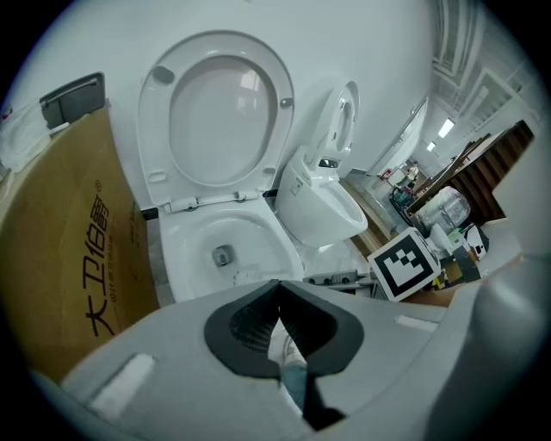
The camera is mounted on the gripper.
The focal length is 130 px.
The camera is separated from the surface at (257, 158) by 0.34 meters.
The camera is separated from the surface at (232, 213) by 0.42 meters.
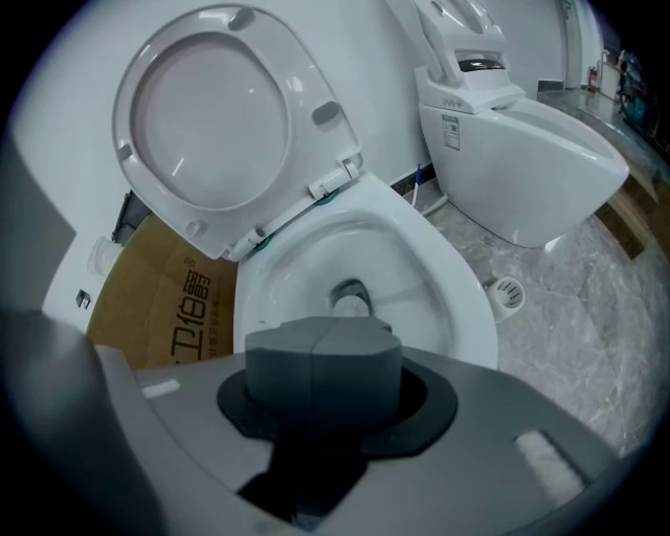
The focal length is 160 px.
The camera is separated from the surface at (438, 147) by 0.40 meters.
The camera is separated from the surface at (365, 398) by 0.05 meters.
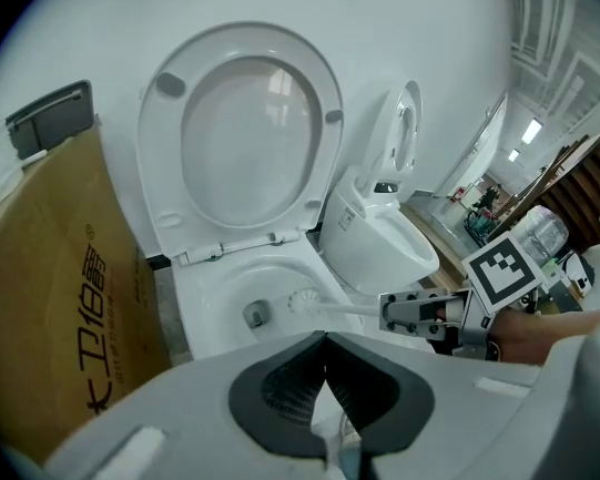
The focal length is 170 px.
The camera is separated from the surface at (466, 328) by 0.10 meters.
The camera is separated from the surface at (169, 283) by 0.64 meters.
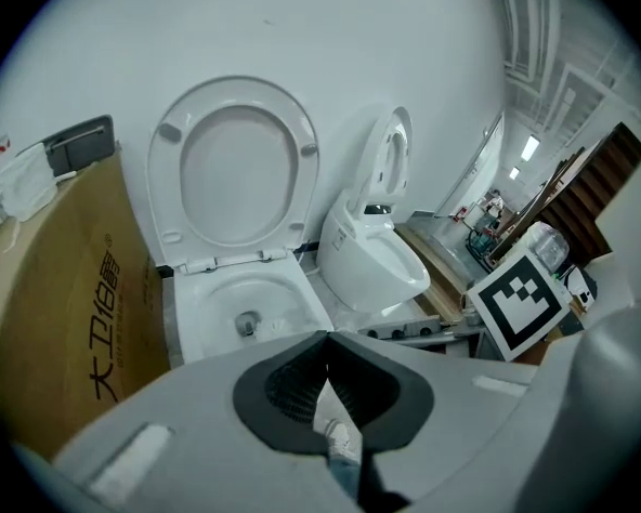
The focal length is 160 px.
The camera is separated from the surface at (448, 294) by 1.22 meters.
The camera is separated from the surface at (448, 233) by 2.20 meters.
